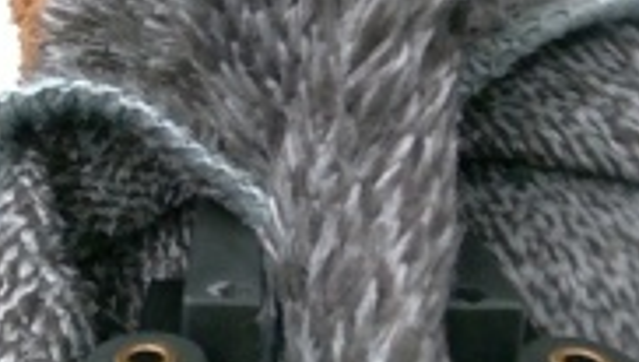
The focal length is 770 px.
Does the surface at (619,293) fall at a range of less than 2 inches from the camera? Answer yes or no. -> no
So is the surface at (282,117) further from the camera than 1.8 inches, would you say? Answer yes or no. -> yes
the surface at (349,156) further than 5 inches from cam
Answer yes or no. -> no
